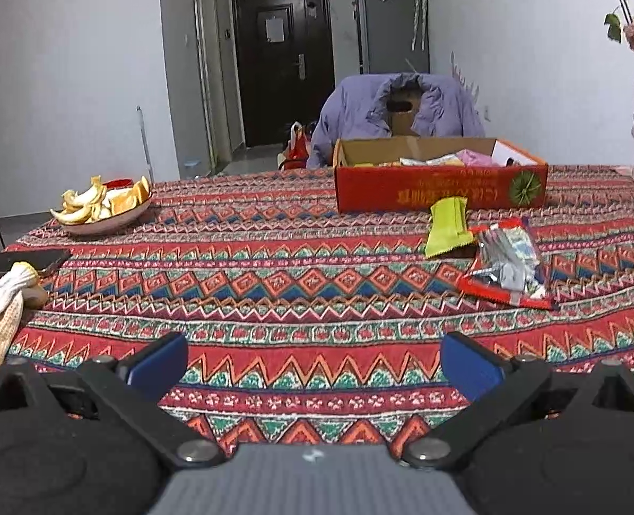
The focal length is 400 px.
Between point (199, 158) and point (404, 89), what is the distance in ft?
8.064

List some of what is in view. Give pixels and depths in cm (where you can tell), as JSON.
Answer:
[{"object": "shiny clear-plastic packet", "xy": [510, 264]}, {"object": "glossy green wrapper", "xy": [448, 227], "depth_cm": 43.0}, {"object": "woven cloth tablecloth", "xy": [319, 288], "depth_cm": 39.8}, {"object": "printed cardboard box", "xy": [441, 190], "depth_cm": 54.4}]

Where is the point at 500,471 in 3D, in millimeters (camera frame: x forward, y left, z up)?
(52, -29, -34)

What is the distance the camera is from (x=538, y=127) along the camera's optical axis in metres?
1.360

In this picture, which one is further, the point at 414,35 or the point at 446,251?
the point at 414,35

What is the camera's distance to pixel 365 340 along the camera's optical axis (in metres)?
0.319

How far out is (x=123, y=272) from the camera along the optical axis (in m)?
0.451

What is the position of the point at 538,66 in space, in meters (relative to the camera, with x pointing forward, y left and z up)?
(1.258, -0.882, 0.743)

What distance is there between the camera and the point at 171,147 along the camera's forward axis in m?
2.747

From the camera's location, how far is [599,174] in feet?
2.315

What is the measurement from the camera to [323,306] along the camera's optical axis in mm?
367

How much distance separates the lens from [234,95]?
451.8 cm

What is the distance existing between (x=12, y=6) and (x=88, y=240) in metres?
3.428

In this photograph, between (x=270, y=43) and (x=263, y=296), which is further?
(x=270, y=43)

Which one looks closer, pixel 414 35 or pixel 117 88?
pixel 117 88

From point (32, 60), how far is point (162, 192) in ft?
9.785

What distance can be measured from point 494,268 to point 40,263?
1.881 feet

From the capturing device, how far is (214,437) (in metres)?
0.235
